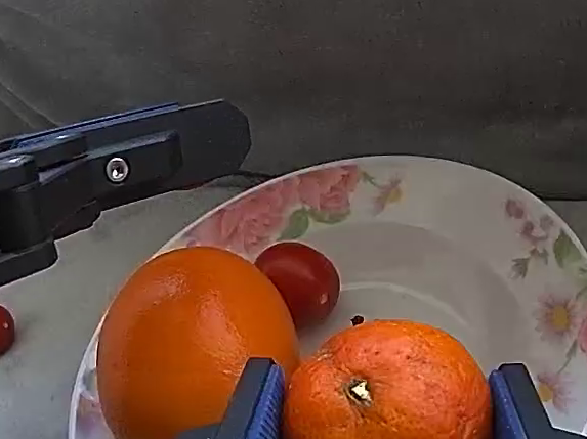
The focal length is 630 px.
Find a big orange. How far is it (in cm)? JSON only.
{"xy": [178, 337], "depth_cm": 16.5}
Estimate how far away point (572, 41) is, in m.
0.209
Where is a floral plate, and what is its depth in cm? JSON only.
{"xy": [446, 244], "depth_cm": 22.9}
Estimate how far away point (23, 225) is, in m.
0.088
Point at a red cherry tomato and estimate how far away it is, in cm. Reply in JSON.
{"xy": [309, 286], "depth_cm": 22.0}
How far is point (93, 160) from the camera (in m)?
0.112
